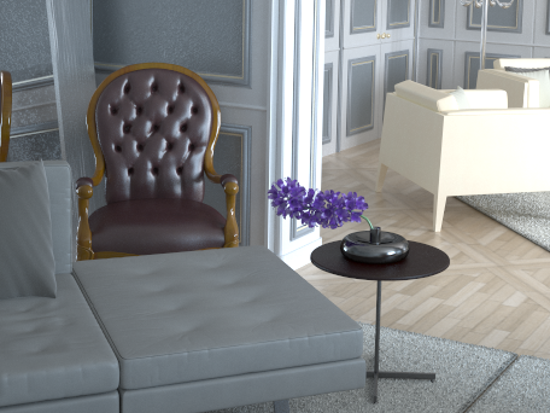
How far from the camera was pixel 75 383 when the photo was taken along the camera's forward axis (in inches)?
96.6

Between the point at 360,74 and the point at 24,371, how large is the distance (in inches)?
189

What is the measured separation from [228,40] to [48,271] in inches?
63.0

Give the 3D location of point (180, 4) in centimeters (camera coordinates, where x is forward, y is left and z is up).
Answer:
(429, 38, 81)

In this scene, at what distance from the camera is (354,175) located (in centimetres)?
614

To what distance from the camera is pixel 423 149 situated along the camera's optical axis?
16.7ft

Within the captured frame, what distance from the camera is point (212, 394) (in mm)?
2567

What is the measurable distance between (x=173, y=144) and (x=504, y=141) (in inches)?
66.3

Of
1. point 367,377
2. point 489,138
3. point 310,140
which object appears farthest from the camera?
point 489,138

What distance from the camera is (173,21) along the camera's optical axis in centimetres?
432

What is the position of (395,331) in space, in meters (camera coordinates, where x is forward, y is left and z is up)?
(3.67, -0.41, -0.42)

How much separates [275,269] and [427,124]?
6.98 ft

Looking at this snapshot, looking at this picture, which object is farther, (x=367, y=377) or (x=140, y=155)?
(x=140, y=155)

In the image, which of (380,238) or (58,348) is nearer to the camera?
(58,348)

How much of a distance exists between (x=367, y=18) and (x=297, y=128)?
9.52 feet

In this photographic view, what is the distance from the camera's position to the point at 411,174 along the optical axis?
524cm

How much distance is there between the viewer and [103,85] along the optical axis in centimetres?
413

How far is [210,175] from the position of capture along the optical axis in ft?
13.6

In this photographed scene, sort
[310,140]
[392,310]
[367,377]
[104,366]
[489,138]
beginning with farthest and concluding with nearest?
[489,138] > [310,140] > [392,310] > [367,377] > [104,366]

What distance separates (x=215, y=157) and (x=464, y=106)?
1.70 metres

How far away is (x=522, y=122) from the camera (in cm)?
497

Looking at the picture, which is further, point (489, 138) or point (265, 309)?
point (489, 138)

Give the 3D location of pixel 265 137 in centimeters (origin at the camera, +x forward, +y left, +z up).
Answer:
(420, 3, 27)
